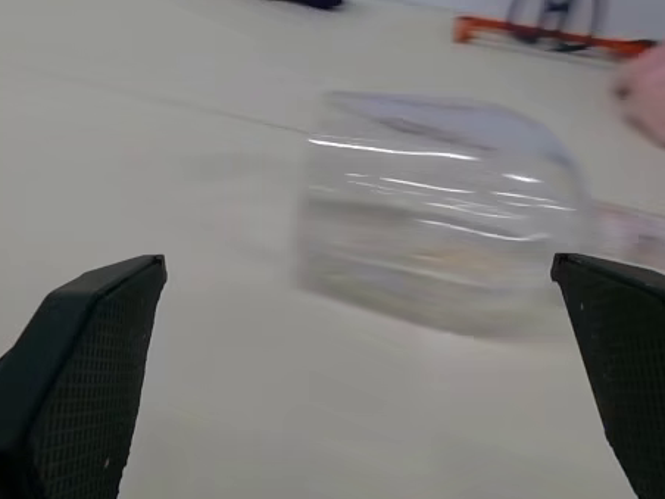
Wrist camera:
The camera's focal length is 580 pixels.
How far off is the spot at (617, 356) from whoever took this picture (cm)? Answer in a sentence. The spot at (617, 356) has a depth from the camera of 8.8 cm.
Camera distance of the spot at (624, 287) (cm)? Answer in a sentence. The spot at (624, 287) appears at a camera distance of 8.6 cm.
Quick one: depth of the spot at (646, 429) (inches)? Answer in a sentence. The camera is separated from the spot at (646, 429) by 3.2 in.
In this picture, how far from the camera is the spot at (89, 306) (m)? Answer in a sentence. The distance from the camera to the spot at (89, 306) is 0.073 m.
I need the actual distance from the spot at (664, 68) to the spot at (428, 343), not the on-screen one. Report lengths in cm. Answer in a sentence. The distance from the spot at (664, 68) to the spot at (428, 343) is 33.1 cm.
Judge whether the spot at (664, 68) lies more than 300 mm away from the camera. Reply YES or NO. YES
